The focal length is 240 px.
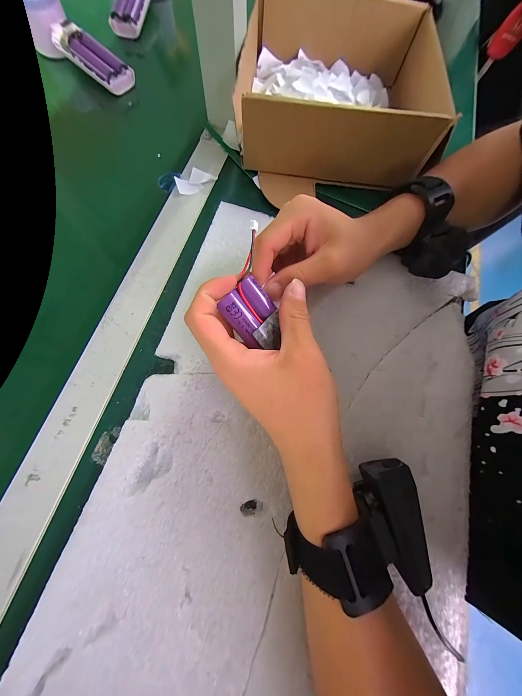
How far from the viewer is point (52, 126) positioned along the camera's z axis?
0.490 m

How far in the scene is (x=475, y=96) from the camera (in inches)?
16.84

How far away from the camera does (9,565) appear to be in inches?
6.68

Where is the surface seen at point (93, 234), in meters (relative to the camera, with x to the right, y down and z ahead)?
(-0.474, -0.321, 0.671)

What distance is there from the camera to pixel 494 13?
0.372m

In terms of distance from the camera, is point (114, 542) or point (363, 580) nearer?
point (363, 580)

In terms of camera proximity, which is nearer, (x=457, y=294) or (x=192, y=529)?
(x=192, y=529)

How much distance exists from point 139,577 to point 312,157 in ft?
1.321

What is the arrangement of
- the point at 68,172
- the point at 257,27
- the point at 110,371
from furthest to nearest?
the point at 68,172, the point at 257,27, the point at 110,371

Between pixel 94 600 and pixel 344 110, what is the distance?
0.429m

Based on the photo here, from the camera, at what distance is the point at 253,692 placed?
0.150m

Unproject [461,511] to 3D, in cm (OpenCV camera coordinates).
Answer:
(15.8, 12.8, 18.6)

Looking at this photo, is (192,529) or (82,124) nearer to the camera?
(192,529)

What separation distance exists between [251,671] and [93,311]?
0.877 meters

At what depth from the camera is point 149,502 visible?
176 millimetres

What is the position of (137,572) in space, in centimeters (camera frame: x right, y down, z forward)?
(-8.5, 15.4, 16.2)

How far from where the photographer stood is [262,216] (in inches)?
9.97

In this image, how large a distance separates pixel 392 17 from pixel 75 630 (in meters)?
0.663

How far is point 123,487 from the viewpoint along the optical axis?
0.178 metres

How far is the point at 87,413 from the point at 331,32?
542 millimetres

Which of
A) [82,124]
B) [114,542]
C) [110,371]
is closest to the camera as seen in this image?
[114,542]

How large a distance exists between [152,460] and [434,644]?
23.6 centimetres

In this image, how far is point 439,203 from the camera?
21.0 cm
